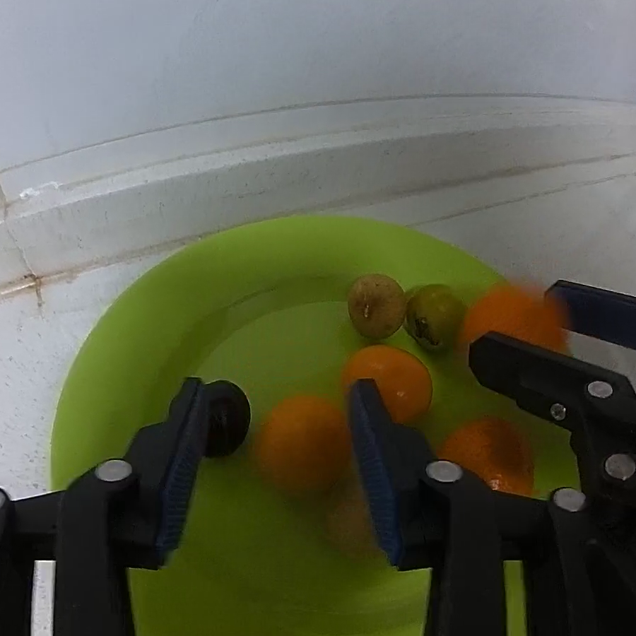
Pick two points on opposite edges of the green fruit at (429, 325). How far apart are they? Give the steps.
Actual size: about 2.8 cm
Edge pixels: (422, 347), (443, 285)
Size in the image = sqrt((443 - 422)^2 + (347 - 285)^2) = 65 px
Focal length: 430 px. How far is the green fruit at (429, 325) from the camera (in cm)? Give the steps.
Depth = focal length * actual size / size in the image = 430 * 2.8 / 65 = 18.5 cm
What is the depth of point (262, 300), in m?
0.196
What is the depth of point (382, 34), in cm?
19.9
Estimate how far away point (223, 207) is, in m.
0.228
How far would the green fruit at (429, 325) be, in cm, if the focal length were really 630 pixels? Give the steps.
Depth = focal length * actual size / size in the image = 630 * 2.8 / 65 = 27.1 cm
